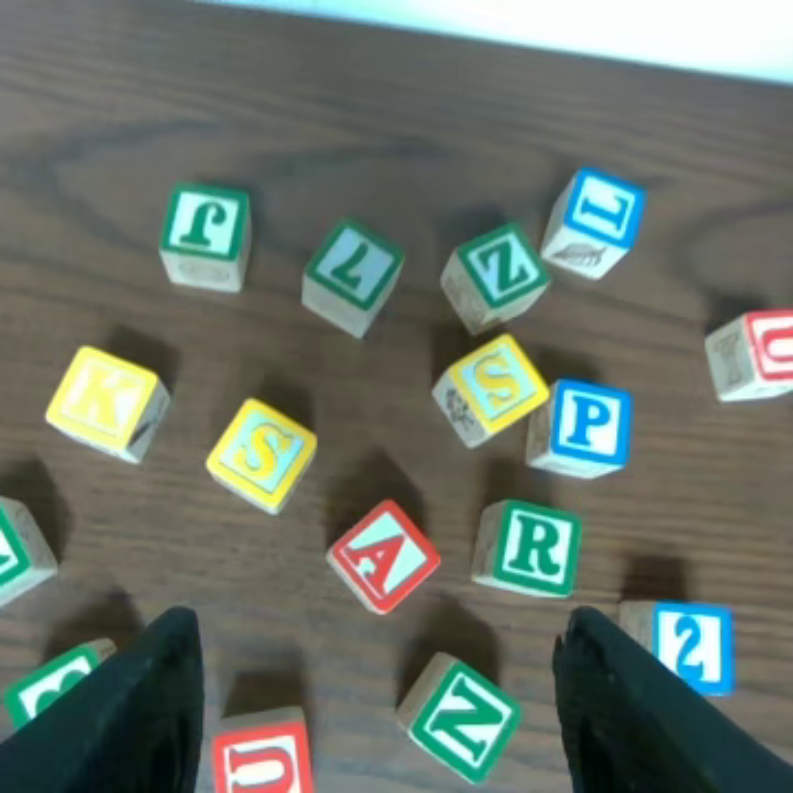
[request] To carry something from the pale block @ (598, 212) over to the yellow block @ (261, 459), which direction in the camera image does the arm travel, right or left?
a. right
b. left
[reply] b. left
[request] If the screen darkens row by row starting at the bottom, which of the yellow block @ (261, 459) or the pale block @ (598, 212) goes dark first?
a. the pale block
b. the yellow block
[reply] b. the yellow block
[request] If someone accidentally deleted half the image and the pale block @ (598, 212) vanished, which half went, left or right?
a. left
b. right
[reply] b. right
